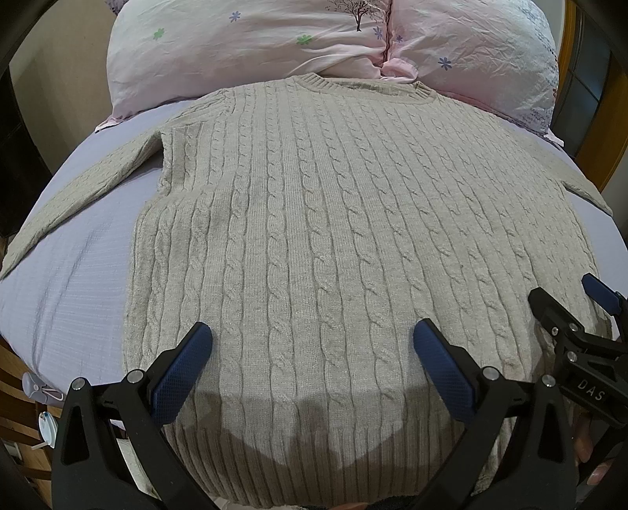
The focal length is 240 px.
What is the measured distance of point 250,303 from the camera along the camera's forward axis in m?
0.126

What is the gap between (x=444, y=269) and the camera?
5.16 inches

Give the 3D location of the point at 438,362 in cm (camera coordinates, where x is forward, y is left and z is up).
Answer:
(8.5, -5.7, -4.6)

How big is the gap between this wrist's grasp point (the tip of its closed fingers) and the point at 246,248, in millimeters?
55

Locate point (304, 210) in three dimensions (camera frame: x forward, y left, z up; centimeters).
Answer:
(15.8, 0.2, 3.0)

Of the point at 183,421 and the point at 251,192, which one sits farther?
the point at 251,192

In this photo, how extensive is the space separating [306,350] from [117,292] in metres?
0.142

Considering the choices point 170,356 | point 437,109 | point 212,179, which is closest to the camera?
point 170,356

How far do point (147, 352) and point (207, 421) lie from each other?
2.09 inches

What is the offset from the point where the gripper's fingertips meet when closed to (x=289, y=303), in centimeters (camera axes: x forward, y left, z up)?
(-0.5, 0.9, 1.0)

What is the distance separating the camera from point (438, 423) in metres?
0.087

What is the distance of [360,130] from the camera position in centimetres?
21.5

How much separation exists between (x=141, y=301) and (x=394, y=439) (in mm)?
165

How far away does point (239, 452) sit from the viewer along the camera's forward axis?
0.085 m

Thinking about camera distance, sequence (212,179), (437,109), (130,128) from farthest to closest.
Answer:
(130,128)
(437,109)
(212,179)

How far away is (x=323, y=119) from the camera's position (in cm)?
22.7

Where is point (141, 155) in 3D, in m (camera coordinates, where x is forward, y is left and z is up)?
(0.211, 0.190, 0.115)

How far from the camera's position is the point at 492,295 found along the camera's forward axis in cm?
11.8

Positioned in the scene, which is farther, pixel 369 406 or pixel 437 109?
pixel 437 109

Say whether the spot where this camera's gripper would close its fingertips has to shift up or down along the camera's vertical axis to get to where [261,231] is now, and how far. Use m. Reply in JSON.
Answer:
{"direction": "up", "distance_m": 0.050}

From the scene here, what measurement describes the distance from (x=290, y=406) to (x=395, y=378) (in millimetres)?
53

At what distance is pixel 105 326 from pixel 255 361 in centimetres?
11.7

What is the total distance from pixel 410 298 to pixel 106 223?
26.7 centimetres

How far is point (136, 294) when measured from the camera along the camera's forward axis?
0.412ft

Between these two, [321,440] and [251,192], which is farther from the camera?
[251,192]

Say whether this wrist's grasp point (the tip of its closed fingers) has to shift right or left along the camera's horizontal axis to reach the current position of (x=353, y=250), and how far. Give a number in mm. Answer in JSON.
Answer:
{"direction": "right", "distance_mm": 28}

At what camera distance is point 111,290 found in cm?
13.5
